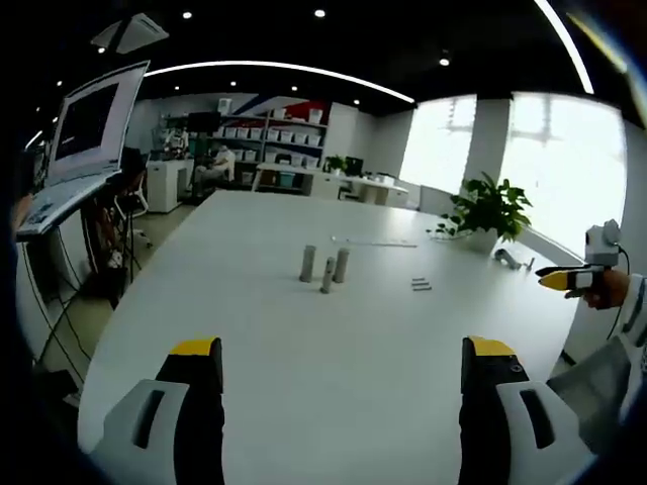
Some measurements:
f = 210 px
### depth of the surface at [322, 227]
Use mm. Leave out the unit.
675

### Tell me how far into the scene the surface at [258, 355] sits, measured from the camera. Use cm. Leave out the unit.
21.5

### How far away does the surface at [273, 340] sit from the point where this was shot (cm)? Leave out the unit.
24.3

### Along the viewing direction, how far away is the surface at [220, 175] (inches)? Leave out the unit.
141.5

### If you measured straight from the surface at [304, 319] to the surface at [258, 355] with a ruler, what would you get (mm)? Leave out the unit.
91

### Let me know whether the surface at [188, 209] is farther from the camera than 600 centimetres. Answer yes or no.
No.

